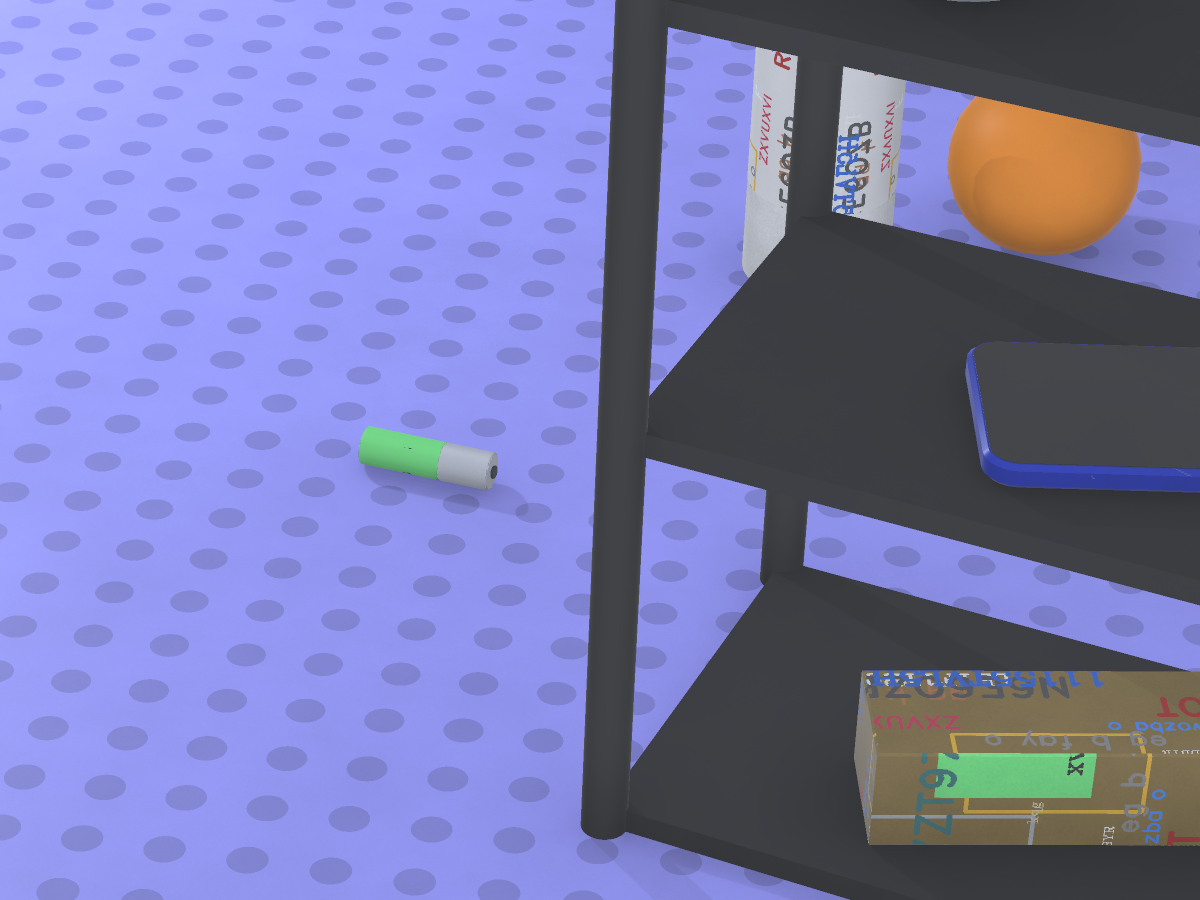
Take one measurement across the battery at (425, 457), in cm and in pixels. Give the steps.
Physical span: about 5.2 cm
Edges: (360, 444), (496, 472)
Span in the image = sqrt((496 - 360)^2 + (472 - 444)^2) = 139 px
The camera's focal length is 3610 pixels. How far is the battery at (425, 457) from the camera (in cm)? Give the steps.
Depth = focal length * physical span / span in the image = 3610 * 5.2 / 139 = 135.1 cm
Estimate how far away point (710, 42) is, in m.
1.647
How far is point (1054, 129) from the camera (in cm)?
144.3
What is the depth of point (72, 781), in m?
1.169
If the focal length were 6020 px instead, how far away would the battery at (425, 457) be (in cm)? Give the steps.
Depth = focal length * physical span / span in the image = 6020 * 5.2 / 139 = 225.2 cm
